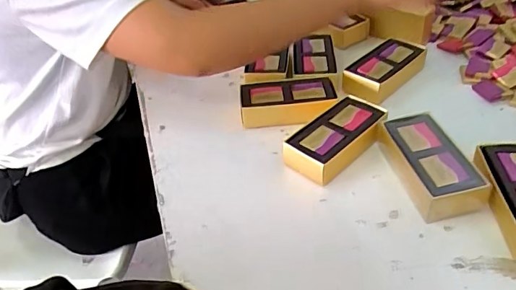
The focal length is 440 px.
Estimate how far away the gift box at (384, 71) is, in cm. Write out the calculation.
Edges: (351, 95), (414, 44)
True span: about 10.2 cm
Span in pixels = sqrt((414 - 351)^2 + (95 - 44)^2) = 81 px
Depth = focal length * true span / span in pixels = 440 * 10.2 / 81 = 55.4 cm
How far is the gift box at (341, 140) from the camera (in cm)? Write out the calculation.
Edges: (295, 171), (372, 104)
True span: about 10.8 cm
Span in pixels = sqrt((372 - 295)^2 + (171 - 104)^2) = 102 px
Depth = focal length * true span / span in pixels = 440 * 10.8 / 102 = 46.6 cm
